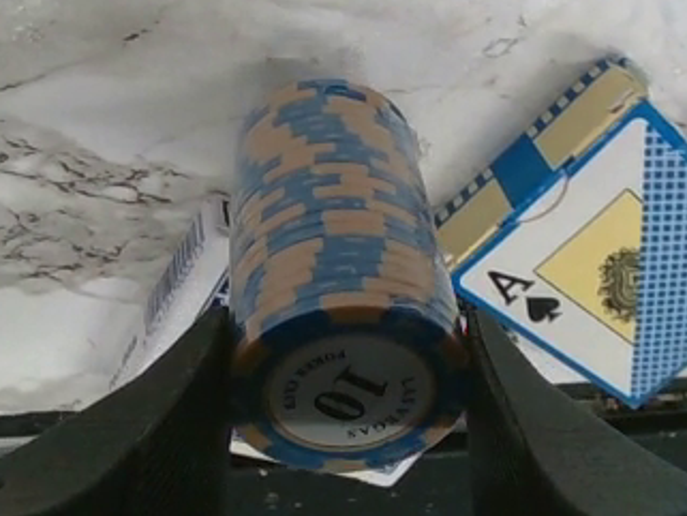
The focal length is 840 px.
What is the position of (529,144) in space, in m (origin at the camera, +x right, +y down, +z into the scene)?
(0.046, -0.028, 0.204)

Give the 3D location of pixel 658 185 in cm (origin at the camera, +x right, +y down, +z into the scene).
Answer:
(7.7, -1.8, 20.0)

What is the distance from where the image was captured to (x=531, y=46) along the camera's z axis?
19.4 cm

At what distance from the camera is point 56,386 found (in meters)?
0.23

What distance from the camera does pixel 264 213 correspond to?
5.87 inches

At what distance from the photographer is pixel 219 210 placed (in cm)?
19.8

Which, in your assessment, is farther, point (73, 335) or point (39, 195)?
point (73, 335)

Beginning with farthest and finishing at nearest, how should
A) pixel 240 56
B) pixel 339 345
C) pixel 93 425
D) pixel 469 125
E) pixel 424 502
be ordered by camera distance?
pixel 424 502 → pixel 469 125 → pixel 240 56 → pixel 339 345 → pixel 93 425

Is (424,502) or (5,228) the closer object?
(5,228)

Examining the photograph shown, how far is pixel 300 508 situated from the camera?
288 millimetres

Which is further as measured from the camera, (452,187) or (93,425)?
(452,187)

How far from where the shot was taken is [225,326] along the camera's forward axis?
0.458 feet

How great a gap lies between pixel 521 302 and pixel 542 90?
0.178ft

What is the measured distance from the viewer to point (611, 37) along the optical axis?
0.643 ft

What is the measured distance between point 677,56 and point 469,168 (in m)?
0.06

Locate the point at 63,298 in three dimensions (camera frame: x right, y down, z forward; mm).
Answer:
(-70, 10, 214)

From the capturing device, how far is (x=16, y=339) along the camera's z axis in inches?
8.66

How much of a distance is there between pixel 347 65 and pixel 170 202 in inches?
2.12

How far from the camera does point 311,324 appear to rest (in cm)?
12.6

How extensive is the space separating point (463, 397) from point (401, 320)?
19 mm

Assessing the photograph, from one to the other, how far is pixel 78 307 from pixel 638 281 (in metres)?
0.14

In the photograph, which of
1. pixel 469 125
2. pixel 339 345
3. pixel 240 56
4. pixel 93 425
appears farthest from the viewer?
pixel 469 125
